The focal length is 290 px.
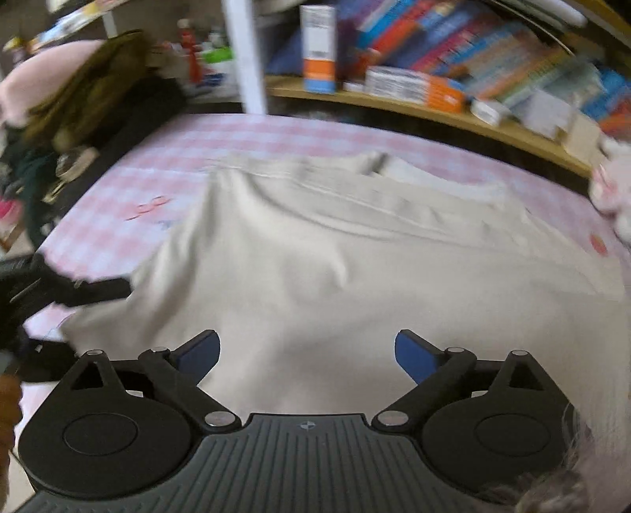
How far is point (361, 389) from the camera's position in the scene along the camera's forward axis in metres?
0.183

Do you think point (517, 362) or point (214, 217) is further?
point (214, 217)

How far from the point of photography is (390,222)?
0.904 ft

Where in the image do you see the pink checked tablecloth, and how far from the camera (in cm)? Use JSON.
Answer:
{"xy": [118, 213], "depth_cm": 31.9}

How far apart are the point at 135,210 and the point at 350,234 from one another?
0.260m

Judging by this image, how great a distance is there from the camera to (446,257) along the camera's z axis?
245mm

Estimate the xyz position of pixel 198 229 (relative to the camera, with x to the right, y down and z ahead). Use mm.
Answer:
(-110, -35, 284)

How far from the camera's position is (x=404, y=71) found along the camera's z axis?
364mm

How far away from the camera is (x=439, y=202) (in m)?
0.289

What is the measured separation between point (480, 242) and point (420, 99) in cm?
24.5

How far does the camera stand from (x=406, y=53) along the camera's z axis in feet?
1.153

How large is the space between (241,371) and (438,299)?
0.162 meters

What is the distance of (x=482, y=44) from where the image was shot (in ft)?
0.936

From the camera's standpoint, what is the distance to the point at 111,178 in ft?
1.230

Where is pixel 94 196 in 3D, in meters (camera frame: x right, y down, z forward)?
(-0.319, -0.101, 0.350)

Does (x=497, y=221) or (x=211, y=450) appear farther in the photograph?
(x=497, y=221)

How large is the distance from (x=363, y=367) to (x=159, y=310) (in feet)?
0.568

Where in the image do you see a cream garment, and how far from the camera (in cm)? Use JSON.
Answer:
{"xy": [335, 268], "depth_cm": 24.6}

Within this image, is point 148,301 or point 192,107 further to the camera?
point 192,107
